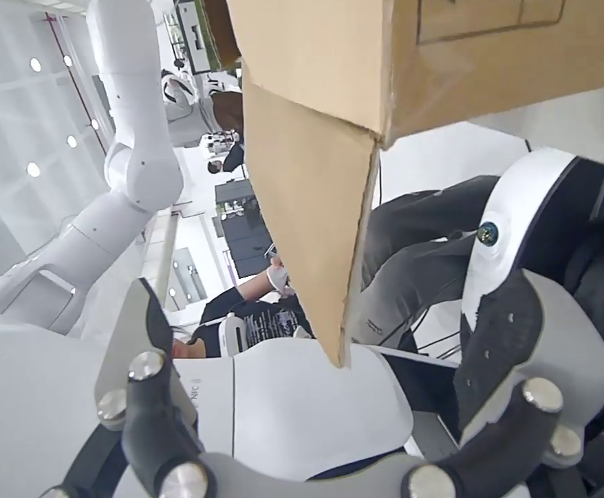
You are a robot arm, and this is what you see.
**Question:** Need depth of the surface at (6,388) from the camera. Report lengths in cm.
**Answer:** about 30.2 centimetres

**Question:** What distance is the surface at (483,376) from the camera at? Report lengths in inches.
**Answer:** about 3.2 inches

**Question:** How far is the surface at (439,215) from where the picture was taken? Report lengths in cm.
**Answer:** about 85.1 centimetres

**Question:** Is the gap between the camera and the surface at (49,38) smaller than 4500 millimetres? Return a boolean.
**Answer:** false

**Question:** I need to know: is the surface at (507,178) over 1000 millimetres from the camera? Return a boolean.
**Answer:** false

